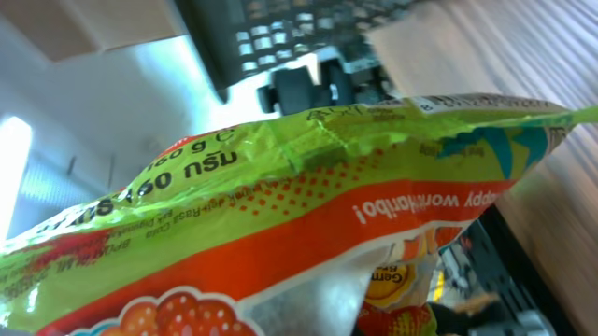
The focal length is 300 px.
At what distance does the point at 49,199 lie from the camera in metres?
2.14

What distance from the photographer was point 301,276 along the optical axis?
0.07m

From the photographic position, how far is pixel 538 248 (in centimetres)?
29.1

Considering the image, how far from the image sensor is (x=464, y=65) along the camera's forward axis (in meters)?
0.33

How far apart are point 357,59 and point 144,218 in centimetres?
223.4

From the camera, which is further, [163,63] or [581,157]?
[163,63]

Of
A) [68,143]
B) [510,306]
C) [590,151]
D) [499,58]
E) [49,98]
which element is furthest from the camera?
[68,143]

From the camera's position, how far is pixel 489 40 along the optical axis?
11.35 inches

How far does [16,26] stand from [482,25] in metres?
0.90

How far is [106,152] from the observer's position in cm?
286.7

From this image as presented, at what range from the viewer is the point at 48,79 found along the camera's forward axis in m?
2.24

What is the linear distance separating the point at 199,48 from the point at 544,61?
0.965 feet

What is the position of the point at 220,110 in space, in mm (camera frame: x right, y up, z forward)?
(-724, 542, 2915)

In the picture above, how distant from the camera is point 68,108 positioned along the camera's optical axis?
243.7 centimetres

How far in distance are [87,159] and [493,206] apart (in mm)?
3120

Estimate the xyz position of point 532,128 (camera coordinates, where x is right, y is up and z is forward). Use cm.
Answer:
(6.6, 1.1, 8.4)

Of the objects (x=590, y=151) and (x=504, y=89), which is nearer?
(x=590, y=151)

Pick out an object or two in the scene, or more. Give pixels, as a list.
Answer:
- bag [280, 215]
